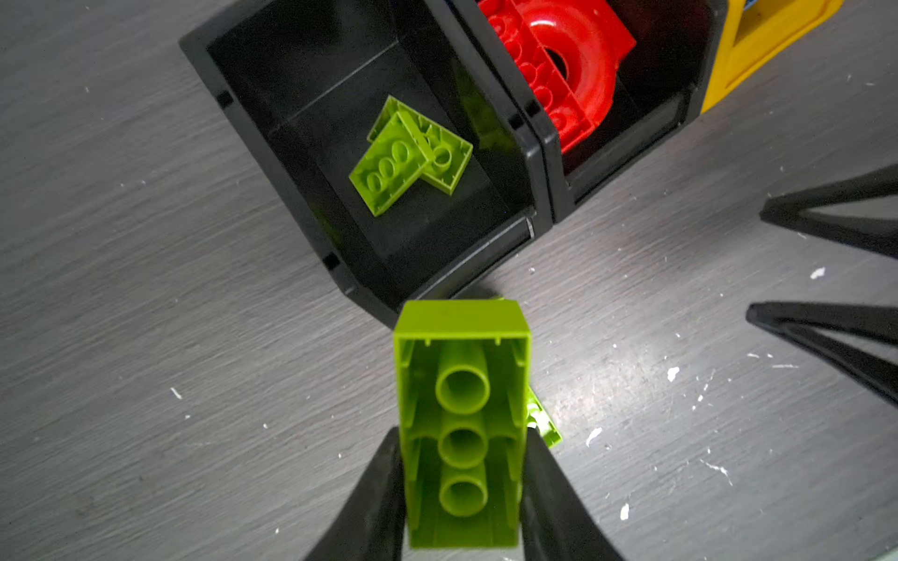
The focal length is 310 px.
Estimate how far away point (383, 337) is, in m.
0.233
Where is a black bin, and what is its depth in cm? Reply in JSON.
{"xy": [300, 67], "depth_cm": 19.5}
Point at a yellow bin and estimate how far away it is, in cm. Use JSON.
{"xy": [765, 28], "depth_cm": 19.6}
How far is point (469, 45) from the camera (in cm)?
15.7
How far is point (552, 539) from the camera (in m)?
0.061
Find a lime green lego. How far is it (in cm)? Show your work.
Pixel: (459, 341)
Endpoints: (400, 424), (525, 424)
Apparent span = 525 - 400 = 125 px
Actual span ~ 3.2 cm
Distance = focal length * actual span / apparent span = 310 * 3.2 / 125 = 7.9 cm
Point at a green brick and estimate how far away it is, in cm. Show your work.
Pixel: (394, 162)
Endpoints: (371, 144), (411, 183)
Apparent span = sqrt((411 - 371)**2 + (183 - 144)**2) = 56 px
Actual span ~ 3.5 cm
Distance = focal length * actual span / apparent span = 310 * 3.5 / 56 = 19.4 cm
